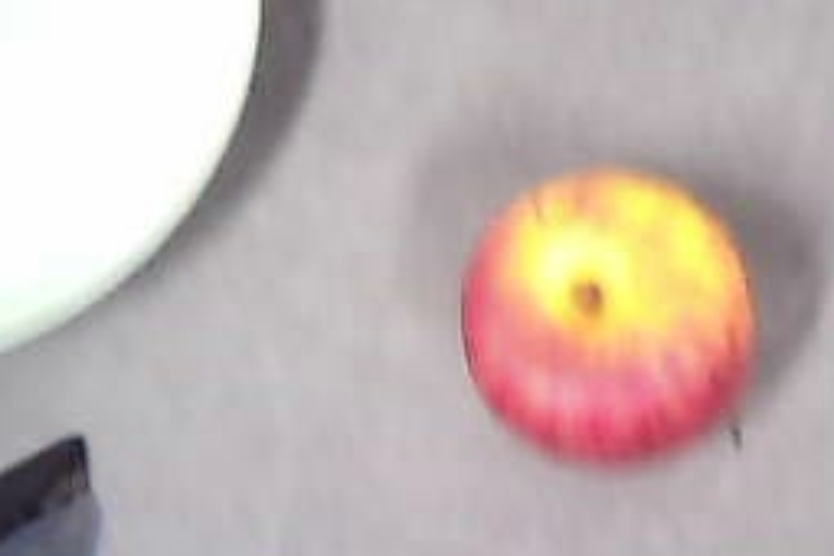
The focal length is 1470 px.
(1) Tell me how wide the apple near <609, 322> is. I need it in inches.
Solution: about 2.7 in
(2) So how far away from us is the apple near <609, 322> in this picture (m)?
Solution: about 0.339 m
